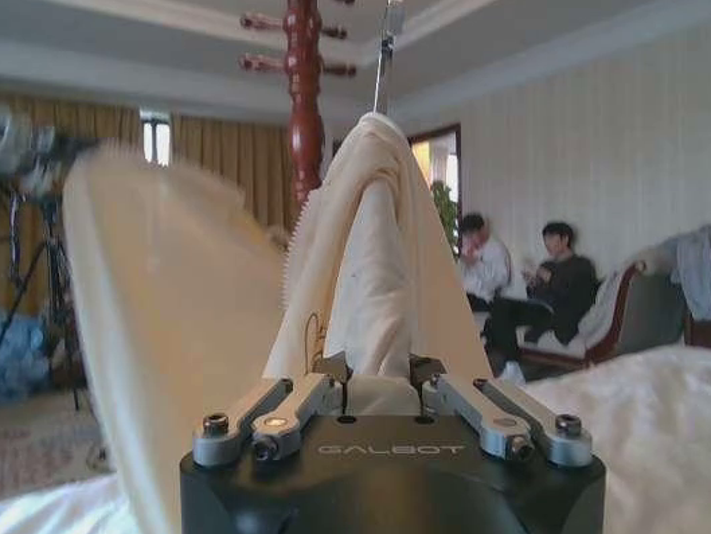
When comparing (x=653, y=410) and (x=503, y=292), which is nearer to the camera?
(x=653, y=410)

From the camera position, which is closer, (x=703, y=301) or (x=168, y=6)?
(x=703, y=301)

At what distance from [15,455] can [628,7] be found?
4.360m

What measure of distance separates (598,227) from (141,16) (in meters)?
3.489

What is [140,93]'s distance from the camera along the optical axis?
4308 mm

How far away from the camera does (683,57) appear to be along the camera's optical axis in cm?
327.7

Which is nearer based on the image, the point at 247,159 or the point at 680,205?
the point at 680,205

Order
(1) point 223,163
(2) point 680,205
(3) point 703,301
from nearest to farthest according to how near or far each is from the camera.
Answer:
(3) point 703,301 < (2) point 680,205 < (1) point 223,163

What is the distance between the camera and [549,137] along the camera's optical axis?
4120 millimetres

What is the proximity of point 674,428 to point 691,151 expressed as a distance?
2.962m

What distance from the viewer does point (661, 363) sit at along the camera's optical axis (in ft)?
4.638

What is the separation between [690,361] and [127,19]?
11.942 feet

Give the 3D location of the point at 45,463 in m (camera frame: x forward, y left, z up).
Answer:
(2.363, 1.404, -0.888)

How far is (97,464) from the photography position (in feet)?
7.685

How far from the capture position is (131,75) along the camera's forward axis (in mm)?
4236

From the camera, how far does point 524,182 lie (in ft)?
14.256

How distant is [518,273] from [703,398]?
11.055ft

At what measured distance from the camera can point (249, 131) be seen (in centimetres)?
544.6

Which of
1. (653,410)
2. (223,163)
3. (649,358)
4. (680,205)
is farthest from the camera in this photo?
(223,163)

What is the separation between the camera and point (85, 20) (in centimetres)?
339.3

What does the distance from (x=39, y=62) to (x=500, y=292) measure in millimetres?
4105

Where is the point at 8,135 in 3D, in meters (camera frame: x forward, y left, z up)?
(0.368, 0.250, 0.095)

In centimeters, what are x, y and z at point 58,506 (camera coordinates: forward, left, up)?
(63.6, 36.0, -29.0)
